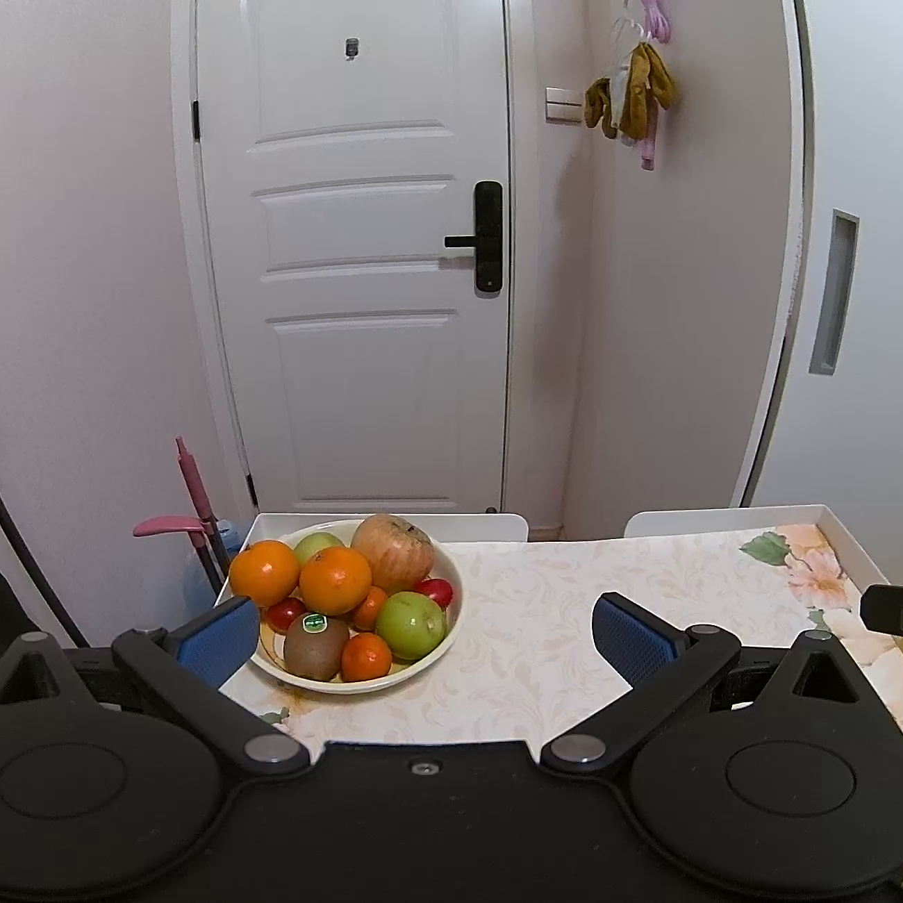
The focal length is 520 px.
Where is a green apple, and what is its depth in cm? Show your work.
Pixel: (411, 622)
Edges: (387, 600), (434, 648)
Span in pixels = √((434 - 387)² + (648 - 600)²) = 67 px
Real span ≈ 5.0 cm
Depth = focal length · real span / span in pixels = 520 · 5.0 / 67 = 38.8 cm
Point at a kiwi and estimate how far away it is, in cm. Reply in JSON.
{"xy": [315, 638], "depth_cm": 36.5}
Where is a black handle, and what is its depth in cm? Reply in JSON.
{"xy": [488, 192], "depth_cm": 107.6}
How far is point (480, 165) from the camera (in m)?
1.053
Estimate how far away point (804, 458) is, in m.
0.542
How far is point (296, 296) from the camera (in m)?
1.237
